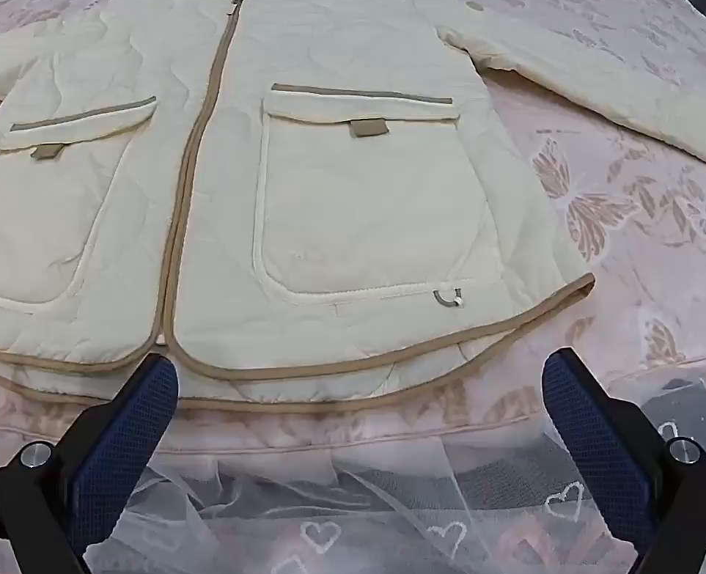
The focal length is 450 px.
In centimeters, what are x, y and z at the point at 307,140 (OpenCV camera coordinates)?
(-3.4, -10.6, 32.0)

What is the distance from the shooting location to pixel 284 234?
0.27m

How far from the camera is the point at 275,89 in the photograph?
0.36 m

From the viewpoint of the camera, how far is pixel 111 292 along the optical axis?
24.6cm

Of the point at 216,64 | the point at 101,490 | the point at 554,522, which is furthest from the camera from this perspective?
the point at 216,64

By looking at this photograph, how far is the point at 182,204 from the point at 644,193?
386 mm

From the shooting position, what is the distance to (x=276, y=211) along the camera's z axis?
0.28 meters

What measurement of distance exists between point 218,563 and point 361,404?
0.12 m

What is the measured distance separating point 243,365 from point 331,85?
0.25 metres

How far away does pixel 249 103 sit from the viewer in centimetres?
34.9

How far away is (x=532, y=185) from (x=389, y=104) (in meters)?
0.13

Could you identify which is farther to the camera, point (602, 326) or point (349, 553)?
point (602, 326)

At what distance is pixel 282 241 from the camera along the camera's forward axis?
269 mm

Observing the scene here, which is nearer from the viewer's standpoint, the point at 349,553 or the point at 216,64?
the point at 349,553

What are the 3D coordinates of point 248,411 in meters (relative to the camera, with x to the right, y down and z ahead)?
(-0.057, 0.069, 0.241)

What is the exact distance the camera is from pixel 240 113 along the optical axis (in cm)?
34.1

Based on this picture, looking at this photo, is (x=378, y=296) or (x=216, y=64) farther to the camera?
(x=216, y=64)

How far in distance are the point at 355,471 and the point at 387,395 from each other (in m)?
0.05

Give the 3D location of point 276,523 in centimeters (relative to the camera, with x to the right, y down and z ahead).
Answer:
(-4.1, 12.8, 22.0)

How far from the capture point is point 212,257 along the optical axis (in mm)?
264

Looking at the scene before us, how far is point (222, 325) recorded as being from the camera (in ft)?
0.80

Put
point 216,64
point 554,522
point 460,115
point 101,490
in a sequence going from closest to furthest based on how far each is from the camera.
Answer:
point 101,490 < point 554,522 < point 460,115 < point 216,64

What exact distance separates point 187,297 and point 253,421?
3.12 inches
